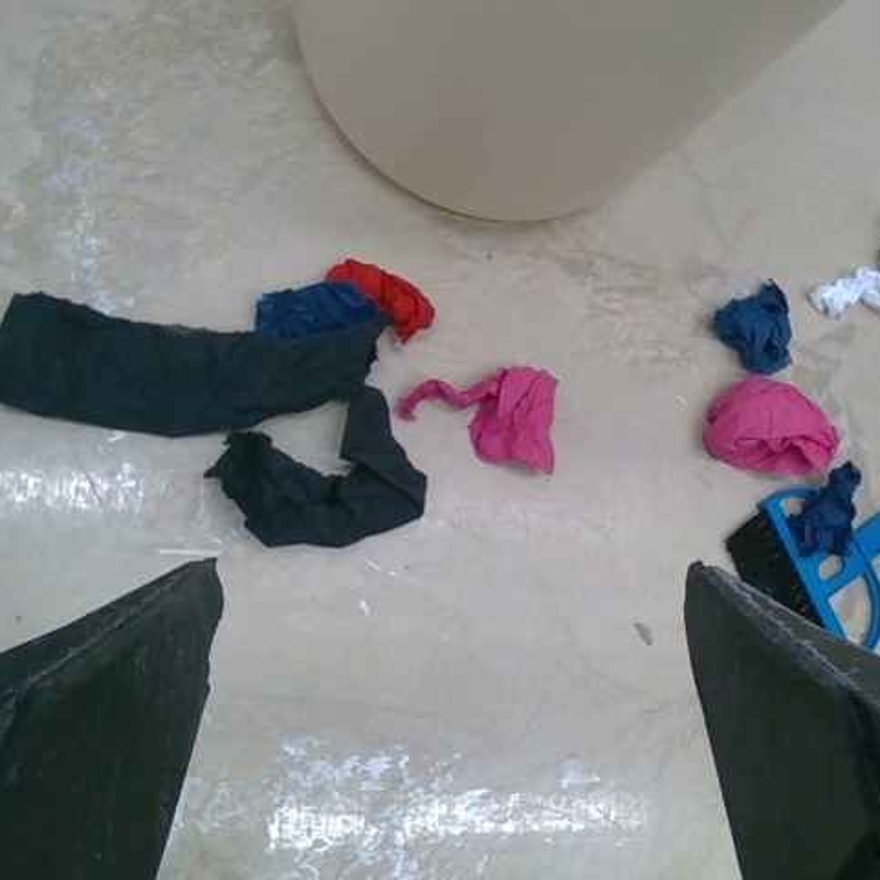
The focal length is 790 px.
To protect a centred gripper from the pink wad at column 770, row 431, on which side should a bumper pad go, left or right?
Right
With the camera's leftward direction counted as positive, is the sideways correction the gripper needs to line up with the pink wad positive or negative?
Negative
